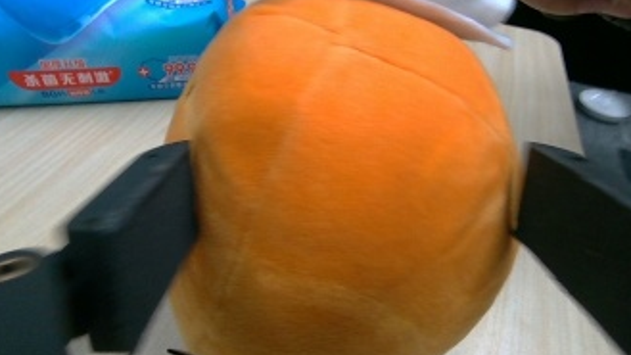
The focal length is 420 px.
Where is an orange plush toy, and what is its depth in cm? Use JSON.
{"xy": [342, 121], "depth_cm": 7.6}
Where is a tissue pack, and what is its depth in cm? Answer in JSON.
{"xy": [85, 25], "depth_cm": 23.9}
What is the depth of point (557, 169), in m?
0.083
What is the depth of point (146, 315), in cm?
6.8
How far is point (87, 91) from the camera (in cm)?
26.1
